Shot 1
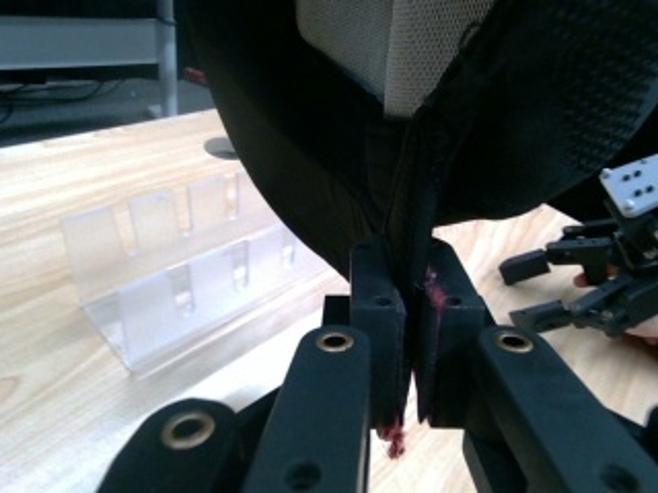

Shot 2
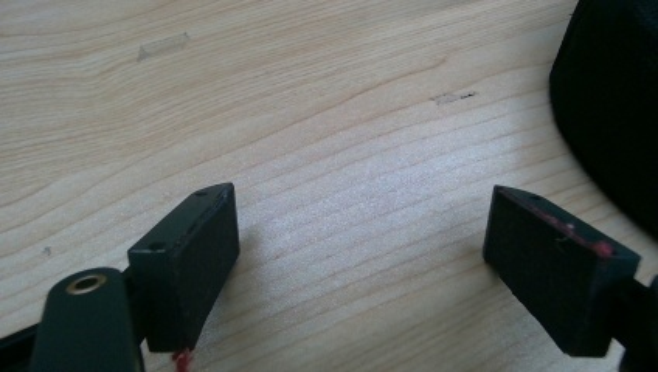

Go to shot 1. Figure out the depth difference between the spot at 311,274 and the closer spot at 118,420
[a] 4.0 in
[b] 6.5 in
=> [a]
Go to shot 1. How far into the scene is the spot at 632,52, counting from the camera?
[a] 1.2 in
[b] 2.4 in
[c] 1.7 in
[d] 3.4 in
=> [b]
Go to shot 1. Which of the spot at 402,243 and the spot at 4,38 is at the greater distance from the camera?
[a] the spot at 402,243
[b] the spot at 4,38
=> [b]
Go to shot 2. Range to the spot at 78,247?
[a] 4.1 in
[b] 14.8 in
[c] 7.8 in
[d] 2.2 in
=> [a]
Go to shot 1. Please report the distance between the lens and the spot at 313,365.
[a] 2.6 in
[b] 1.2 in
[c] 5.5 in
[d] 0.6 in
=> [a]
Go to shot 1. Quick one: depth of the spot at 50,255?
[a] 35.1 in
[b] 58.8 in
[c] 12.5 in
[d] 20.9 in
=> [c]
